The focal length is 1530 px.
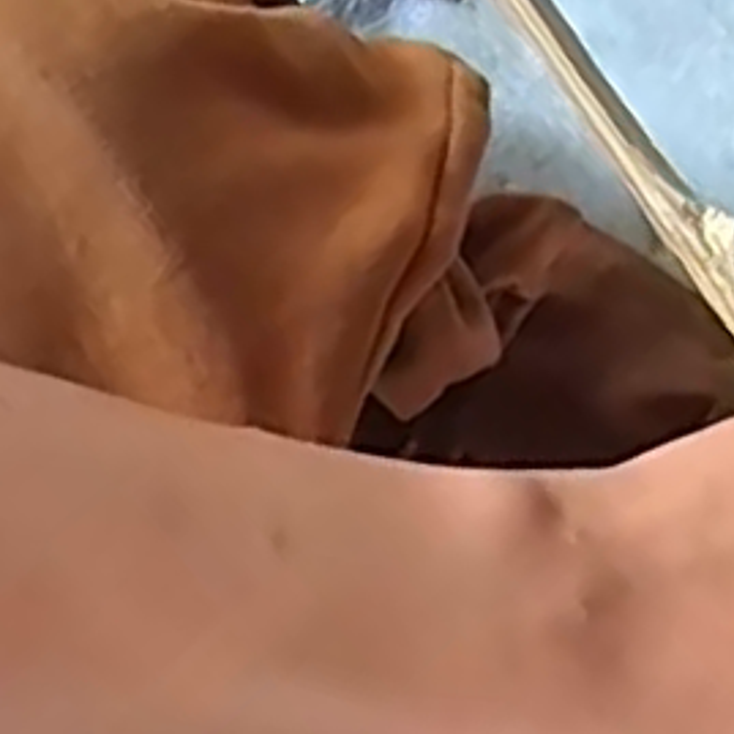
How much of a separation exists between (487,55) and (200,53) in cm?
19.7

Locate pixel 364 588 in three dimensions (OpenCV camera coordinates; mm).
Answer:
(0, 36, 254)

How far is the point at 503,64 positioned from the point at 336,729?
291 mm

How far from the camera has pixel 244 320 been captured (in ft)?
1.02

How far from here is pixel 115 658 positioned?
0.26m

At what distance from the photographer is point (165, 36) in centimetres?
31.9

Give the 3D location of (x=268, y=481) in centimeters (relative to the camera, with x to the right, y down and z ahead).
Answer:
(-1.7, 1.9, 26.5)

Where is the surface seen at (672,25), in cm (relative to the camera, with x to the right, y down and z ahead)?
(10.2, -11.3, 49.7)

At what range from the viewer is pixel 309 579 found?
10.02 inches

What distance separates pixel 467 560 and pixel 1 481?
0.255 feet

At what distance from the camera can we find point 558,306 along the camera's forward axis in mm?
492

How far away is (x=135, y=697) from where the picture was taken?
26.2 centimetres

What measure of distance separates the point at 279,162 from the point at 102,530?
0.10 meters

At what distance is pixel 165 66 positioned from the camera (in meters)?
0.32

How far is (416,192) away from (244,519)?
0.11 metres

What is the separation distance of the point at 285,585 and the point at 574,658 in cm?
4.9

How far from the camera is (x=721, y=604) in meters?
0.26

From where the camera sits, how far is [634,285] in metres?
0.48
